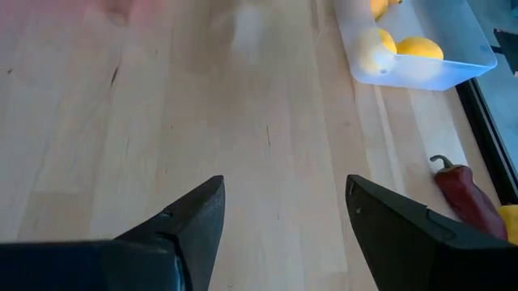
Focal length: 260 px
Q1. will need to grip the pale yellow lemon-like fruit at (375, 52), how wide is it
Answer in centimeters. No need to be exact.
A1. 5 centimeters

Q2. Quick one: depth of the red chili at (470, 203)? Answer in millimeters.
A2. 295 millimeters

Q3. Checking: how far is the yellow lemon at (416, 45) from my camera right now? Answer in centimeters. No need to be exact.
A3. 35 centimeters

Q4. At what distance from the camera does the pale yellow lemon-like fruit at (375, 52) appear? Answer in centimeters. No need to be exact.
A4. 31 centimeters

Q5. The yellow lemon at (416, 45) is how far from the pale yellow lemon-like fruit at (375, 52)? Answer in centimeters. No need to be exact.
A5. 8 centimeters

